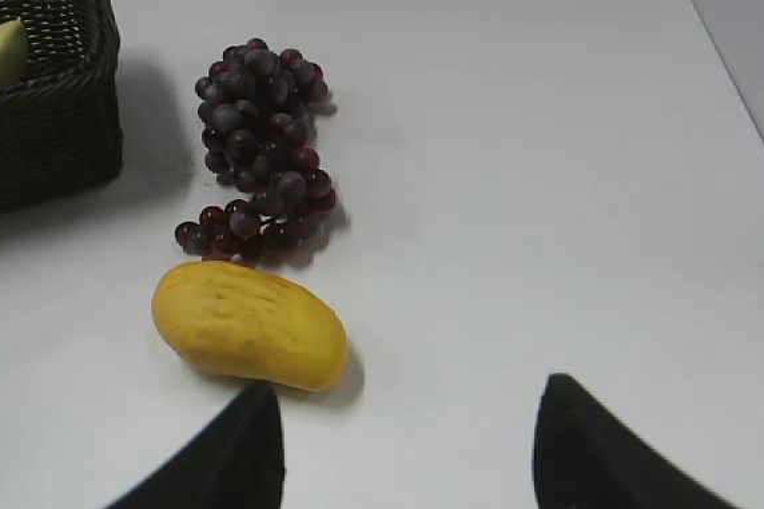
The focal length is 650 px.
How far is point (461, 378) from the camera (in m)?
0.372
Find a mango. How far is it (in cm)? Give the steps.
Pixel: (247, 325)
Edges: (151, 305), (348, 340)
Size in the image = √((348 − 151)² + (340 − 305)²) = 200 px
Actual size ≈ 10.8 cm
Depth = focal length × actual size / size in the image = 650 × 10.8 / 200 = 35.1 cm
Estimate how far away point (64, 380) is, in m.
0.376
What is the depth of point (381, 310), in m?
0.402
